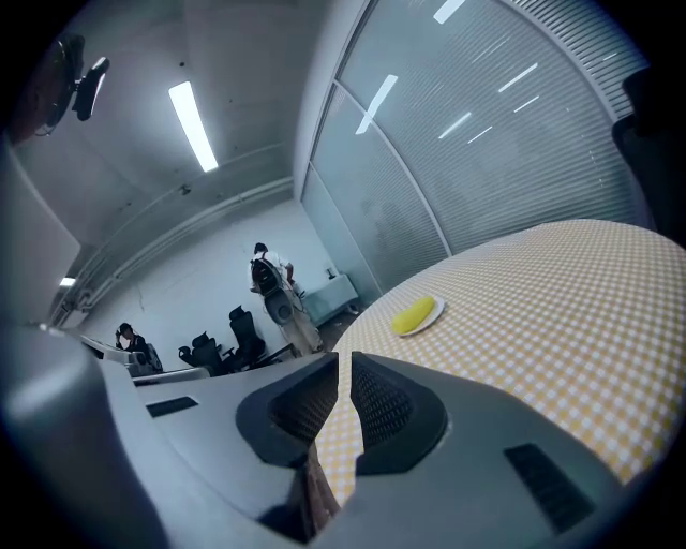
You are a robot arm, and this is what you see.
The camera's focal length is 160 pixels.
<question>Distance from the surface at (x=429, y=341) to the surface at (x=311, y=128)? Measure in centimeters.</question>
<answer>about 213.2 centimeters</answer>
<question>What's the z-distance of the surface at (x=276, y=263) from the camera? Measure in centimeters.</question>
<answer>about 191.1 centimeters</answer>
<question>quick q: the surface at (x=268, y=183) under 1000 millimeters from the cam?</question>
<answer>no</answer>
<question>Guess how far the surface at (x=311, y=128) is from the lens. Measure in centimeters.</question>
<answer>about 140.6 centimeters</answer>
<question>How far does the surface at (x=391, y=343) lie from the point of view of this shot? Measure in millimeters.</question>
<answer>about 375 millimeters</answer>
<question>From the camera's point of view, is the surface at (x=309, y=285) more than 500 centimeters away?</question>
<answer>no</answer>
